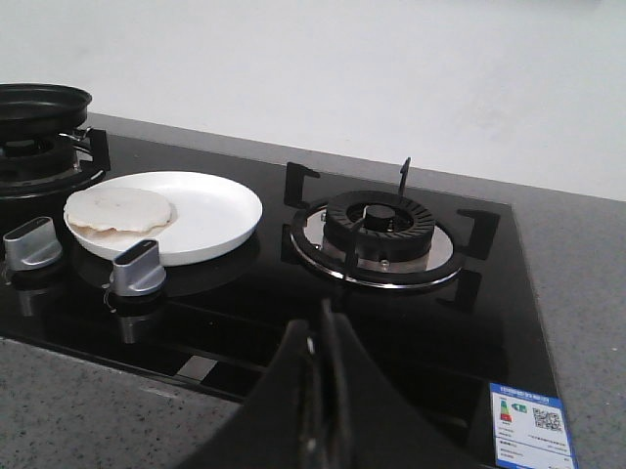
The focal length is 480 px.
> How far does the fried egg near [117, 212] lie from the point of view of this shot in centimeters?
45.7 cm
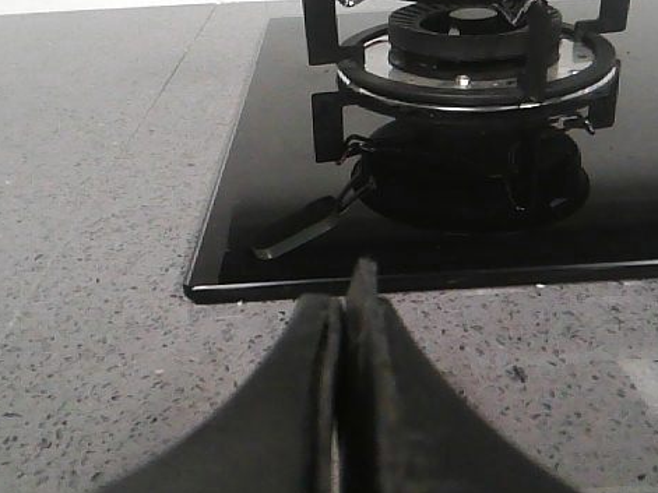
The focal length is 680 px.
> How far does the point at [412, 422] lie from the point of view of this shot in centimeters?
7.8 cm
